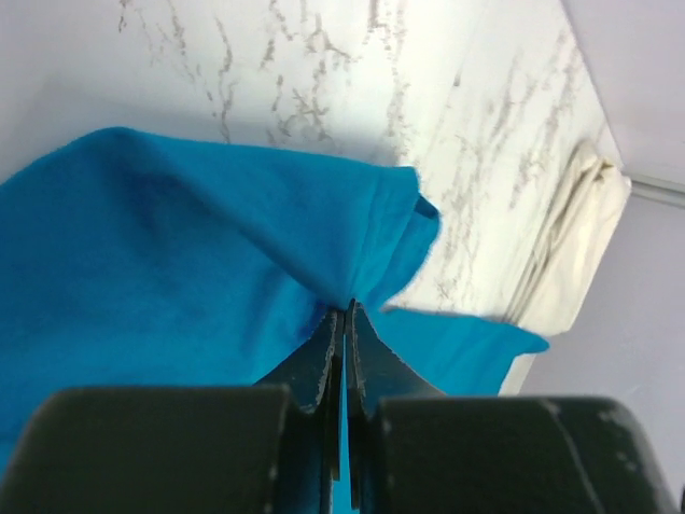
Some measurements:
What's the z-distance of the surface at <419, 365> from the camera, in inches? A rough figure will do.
13 inches
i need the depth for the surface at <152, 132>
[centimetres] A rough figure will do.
13 centimetres
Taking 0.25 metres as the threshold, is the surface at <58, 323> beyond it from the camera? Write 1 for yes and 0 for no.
0
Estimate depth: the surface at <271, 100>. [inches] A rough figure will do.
6 inches
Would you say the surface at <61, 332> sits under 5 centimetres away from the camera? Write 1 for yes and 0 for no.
0
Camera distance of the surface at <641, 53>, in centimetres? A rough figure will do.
32 centimetres
